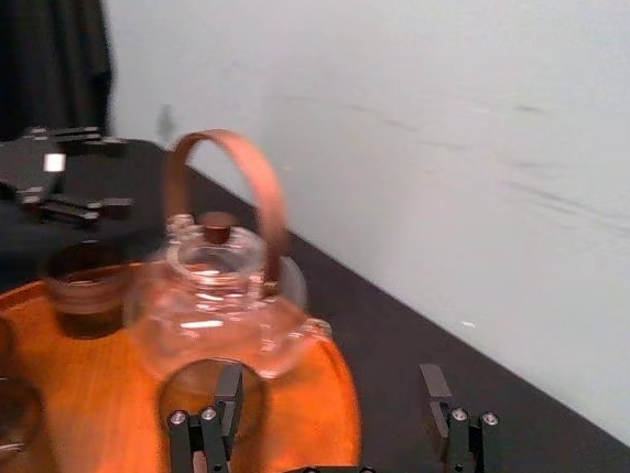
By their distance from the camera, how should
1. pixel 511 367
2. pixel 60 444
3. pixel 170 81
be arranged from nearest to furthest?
1. pixel 60 444
2. pixel 511 367
3. pixel 170 81

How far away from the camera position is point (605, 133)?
0.319 metres

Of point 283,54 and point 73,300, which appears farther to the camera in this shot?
point 283,54

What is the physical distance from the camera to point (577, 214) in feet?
1.126

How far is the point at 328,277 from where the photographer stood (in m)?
0.498

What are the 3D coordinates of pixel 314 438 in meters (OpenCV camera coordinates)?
(0.000, 0.143, 0.303)

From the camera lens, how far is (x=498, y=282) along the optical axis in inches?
15.93

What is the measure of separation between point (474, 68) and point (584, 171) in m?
0.127

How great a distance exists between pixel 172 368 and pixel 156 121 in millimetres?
675

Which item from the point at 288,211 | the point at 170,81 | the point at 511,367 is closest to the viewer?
the point at 511,367

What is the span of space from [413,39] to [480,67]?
0.077m

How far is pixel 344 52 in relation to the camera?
482 millimetres

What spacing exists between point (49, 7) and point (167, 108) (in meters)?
0.317

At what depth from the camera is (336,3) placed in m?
0.475

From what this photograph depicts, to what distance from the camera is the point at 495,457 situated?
13.9cm

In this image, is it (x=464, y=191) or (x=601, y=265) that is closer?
(x=601, y=265)

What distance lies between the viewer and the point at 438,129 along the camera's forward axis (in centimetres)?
41.7

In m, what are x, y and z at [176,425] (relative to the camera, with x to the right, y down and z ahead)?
(-0.047, 0.064, 0.146)

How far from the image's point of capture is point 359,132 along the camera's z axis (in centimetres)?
49.1

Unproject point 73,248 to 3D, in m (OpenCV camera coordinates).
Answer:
(-0.213, 0.011, 0.379)

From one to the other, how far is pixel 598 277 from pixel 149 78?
32.60 inches

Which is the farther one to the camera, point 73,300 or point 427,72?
point 427,72

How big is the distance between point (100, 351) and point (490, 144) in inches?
14.84
